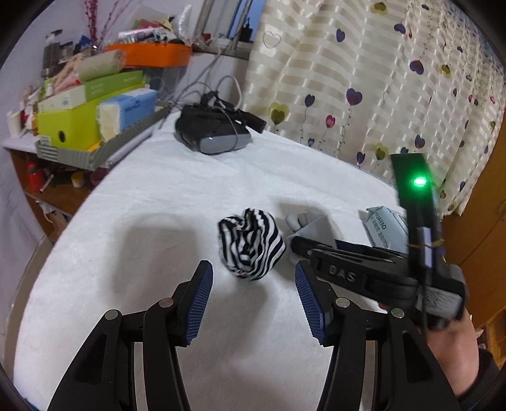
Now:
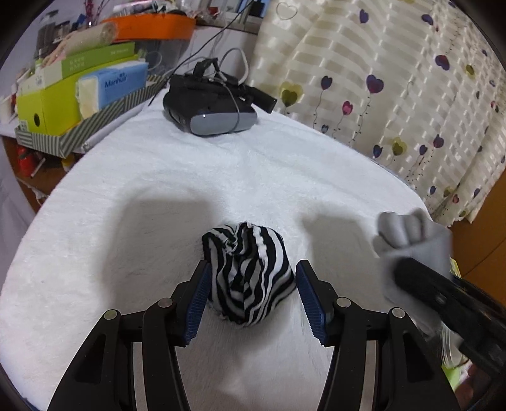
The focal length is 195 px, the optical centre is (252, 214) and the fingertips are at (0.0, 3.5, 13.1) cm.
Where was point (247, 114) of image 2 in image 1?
[243, 135]
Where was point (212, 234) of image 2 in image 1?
[225, 220]
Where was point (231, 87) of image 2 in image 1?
[229, 113]
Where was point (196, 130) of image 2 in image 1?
[204, 149]
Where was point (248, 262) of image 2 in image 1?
[252, 233]
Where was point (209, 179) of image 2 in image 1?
[219, 185]
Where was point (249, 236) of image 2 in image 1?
[252, 217]
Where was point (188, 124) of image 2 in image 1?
[198, 145]
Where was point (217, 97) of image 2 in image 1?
[219, 122]
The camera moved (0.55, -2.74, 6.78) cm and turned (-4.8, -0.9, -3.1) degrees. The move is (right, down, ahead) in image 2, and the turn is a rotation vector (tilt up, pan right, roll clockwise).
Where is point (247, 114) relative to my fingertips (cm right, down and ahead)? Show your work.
Same point in image 1: (243, 135)
Lens distortion: small
Corrected for the turn = (243, 135) rotated by (4.8, 0.9, 3.1) degrees = (251, 115)
Disparity in x = 251 - 247 = 4 px, too small to triangulate
Depth by eye: about 26.6 cm
Right of the camera: about -0.8 cm
Down from the camera: about -14.9 cm
Offset = (right, down, depth) - fingertips = (-0.8, -14.9, 26.6) - (0.0, 3.5, 13.1) = (-0.8, -18.4, 13.5) cm
If I closed now, would that point be between the fingertips? no
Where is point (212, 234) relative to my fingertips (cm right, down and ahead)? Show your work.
Same point in image 1: (225, 220)
Lens distortion: small
Corrected for the turn = (225, 220) rotated by (4.8, 0.9, 3.1) degrees = (228, 202)
Disparity in y = 202 - 234 = -32 px
Pixels from centre = 202 - 214 = -12 px
Depth = (focal length * move down - pixels from centre * move ahead) / disparity = (195 * (-2.74) - (-12) * 6.78) / (-32) = (-534.3 - (-81.36)) / (-32) = -452.94 / (-32) = 14.2 cm
Right of the camera = (x - centre x) * depth / focal length = (212 - 252) * 14.2 / 195 = -2.9 cm
Down from the camera = (y - centre y) * depth / focal length = (234 - 214) * 14.2 / 195 = 1.5 cm
Offset = (right, down, depth) - fingertips = (-2.9, 1.5, 14.2) - (0.0, 3.5, 13.1) = (-2.9, -2.0, 1.1) cm
If I closed now, would that point be between the fingertips? no
